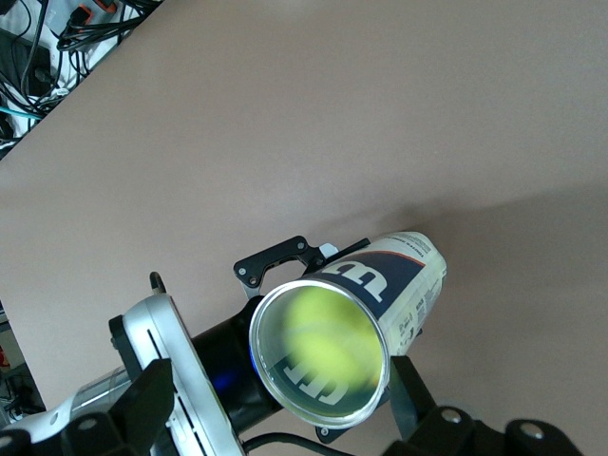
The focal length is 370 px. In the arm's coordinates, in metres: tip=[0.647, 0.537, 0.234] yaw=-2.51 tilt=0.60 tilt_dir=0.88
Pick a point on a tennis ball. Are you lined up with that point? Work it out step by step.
Tennis ball: at (330, 334)
Spot straight below the gripper: (317, 333)
Offset right in the picture ≈ 0.007 m
Offset up in the picture ≈ 0.001 m
Picture right, in the arm's axes = (cos(yaw), sin(yaw)) = (cos(-2.51), sin(-2.51)) = (-0.807, -0.590)
Picture up, in the arm's axes = (-sin(yaw), cos(yaw)) = (0.590, -0.807)
Move = offset right × picture right + offset up × picture up = 0.007 × (-0.807, -0.590) + 0.001 × (0.590, -0.807) = (-0.005, -0.005) m
Target = tip + move = (0.647, 0.537) + (-0.005, -0.005) = (0.642, 0.532) m
Length of the move = √((-0.005)² + (-0.005)²) = 0.007 m
Lined up (within 0.02 m)? 0.007 < 0.02, so yes
